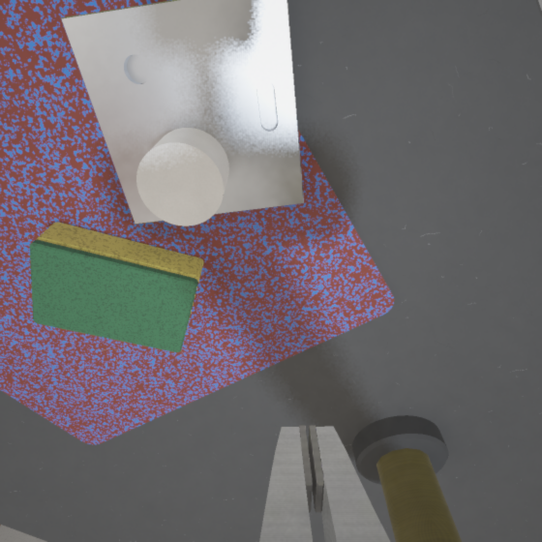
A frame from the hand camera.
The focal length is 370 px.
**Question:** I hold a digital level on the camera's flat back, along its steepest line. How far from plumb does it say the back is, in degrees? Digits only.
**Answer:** 57

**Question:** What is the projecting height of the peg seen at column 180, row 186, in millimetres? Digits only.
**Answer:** 32

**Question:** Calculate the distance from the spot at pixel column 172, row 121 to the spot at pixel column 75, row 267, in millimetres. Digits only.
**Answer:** 104

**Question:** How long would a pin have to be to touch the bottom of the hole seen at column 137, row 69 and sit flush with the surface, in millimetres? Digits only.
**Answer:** 5

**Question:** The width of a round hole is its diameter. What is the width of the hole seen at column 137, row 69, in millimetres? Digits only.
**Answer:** 13

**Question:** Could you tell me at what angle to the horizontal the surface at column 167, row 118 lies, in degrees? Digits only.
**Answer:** 0

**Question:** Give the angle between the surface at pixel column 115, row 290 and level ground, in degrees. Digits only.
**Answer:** 0

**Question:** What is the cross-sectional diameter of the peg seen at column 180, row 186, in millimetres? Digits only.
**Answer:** 42

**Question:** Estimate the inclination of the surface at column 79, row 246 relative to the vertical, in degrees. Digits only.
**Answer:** 1

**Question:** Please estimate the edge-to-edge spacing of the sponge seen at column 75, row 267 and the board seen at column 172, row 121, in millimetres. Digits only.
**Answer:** 19

